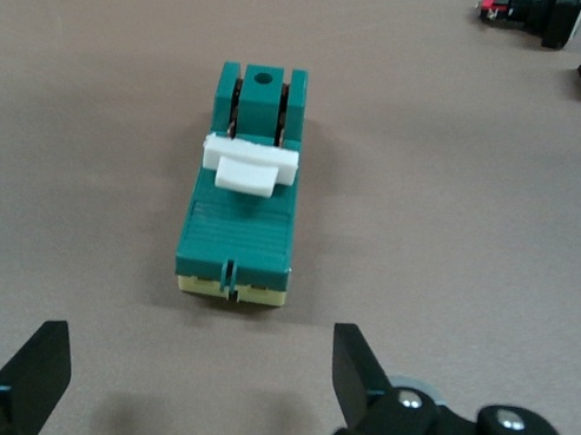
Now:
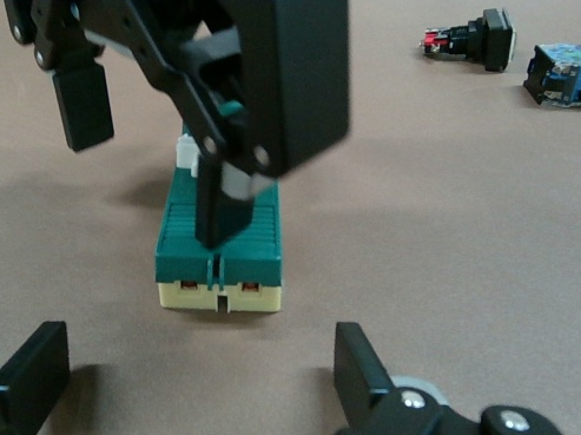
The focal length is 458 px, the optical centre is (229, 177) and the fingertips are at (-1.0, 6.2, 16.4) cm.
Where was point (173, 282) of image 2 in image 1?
[191, 276]
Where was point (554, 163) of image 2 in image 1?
out of view
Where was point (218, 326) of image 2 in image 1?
[228, 315]
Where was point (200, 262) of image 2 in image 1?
[216, 265]
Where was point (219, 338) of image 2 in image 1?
[228, 327]
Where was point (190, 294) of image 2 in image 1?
[205, 285]
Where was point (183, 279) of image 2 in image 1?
[199, 276]
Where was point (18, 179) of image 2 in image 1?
[54, 138]
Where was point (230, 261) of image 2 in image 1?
[242, 267]
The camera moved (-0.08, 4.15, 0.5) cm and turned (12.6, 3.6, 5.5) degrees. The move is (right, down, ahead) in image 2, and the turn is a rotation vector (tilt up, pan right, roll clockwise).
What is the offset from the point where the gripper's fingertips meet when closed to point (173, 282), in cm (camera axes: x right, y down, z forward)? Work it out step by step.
In image 1: (191, 276)
Lens distortion: small
With the camera's turn undone = (191, 276) rotated by (-12.6, -3.6, -5.5) degrees = (173, 395)
Shift in y = 395 - 282 = 113 px
Pixels from centre = 395 - 177 = 218 px
Depth = (focal length * move down - pixels from centre * move ahead) / shift = (458 * 4.15 - 218 * 0.5) / 113 = (1900.7 - 109) / 113 = 1791.7 / 113 = 15.9 cm
Right of the camera = (x - centre x) * depth / focal length = (173 - 229) * 15.9 / 458 = -1.9 cm
Down from the camera = (y - centre y) * depth / focal length = (282 - 177) * 15.9 / 458 = 3.6 cm
From the fingertips = (right, down, depth) - fingertips = (-1.9, 3.6, 15.9) - (-1.0, 6.2, 16.4) = (-0.9, -2.6, -0.5) cm
Would closing now pinch that exact spot? no
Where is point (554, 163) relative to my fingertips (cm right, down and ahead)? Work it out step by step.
In image 1: out of view, so can't triangulate
Depth: about 24.4 cm
Right of the camera: about 17.5 cm
Down from the camera: about -0.8 cm
From the fingertips = (right, down, depth) - fingertips = (17.5, -0.8, 24.4) - (-1.0, 6.2, 16.4) = (18.5, -7.0, 8.0) cm
Would closing now pinch that exact spot? no
